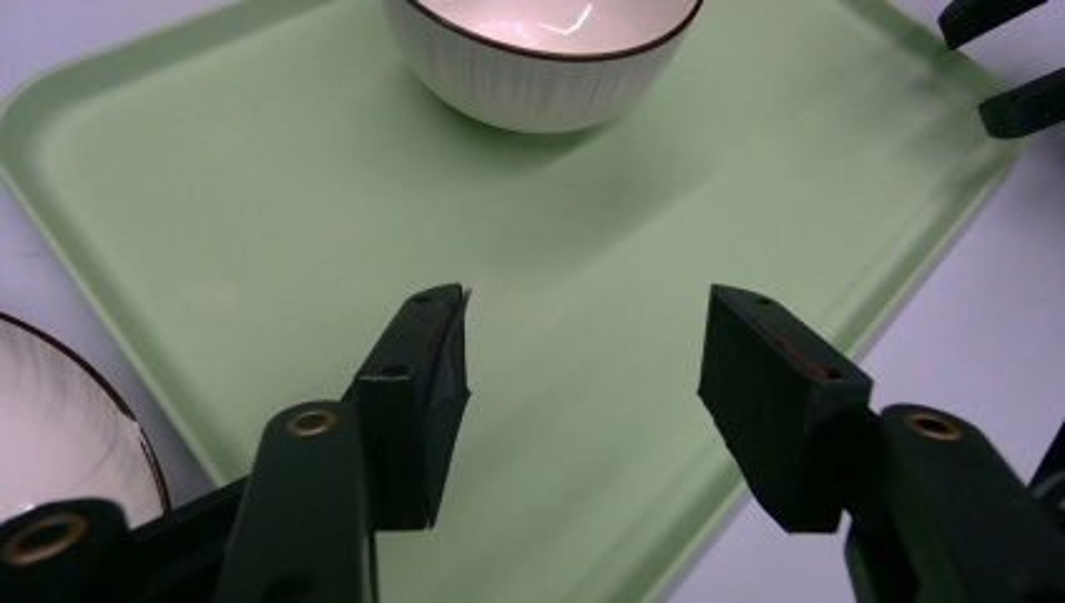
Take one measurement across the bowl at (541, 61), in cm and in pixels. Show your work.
Physical size ≈ 8.6 cm
Edges: (410, 66), (664, 66)
Size in pixels = 664 − 410 = 254 px
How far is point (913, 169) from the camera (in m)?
0.258
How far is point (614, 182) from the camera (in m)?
0.227
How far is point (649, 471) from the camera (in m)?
0.179
